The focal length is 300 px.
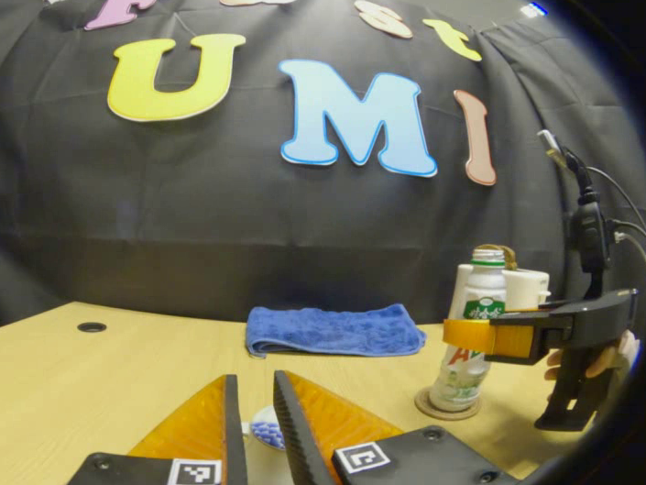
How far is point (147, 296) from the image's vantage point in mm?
553

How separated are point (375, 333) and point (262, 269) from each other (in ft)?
0.91

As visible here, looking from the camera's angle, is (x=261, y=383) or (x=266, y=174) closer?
(x=261, y=383)

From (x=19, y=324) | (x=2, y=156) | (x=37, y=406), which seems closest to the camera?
(x=37, y=406)

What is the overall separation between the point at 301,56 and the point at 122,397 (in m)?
0.88

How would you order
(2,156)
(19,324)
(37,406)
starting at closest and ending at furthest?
(37,406)
(19,324)
(2,156)

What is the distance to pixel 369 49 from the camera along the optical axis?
65.3 cm

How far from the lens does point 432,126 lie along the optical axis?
0.67m

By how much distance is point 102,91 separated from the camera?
47.3 cm

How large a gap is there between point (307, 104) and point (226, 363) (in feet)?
2.05

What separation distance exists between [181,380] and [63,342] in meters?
0.23

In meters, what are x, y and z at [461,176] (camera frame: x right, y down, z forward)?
(0.379, -0.186, 0.688)

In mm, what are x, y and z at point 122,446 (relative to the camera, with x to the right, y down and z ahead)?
(-152, 212, 149)

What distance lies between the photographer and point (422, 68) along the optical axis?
2.227ft

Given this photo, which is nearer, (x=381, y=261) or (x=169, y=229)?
(x=169, y=229)

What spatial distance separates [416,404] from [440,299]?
0.43 meters

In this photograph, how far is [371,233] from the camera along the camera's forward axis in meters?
0.64

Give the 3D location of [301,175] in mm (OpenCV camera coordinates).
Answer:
(-41, -161, 607)

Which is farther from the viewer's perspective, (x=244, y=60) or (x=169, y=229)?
(x=244, y=60)

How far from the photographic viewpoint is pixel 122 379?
26.8cm

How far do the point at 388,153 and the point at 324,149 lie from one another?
0.15 metres

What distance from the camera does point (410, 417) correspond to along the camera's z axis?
27.8 centimetres

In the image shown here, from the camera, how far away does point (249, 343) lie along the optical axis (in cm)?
45.6
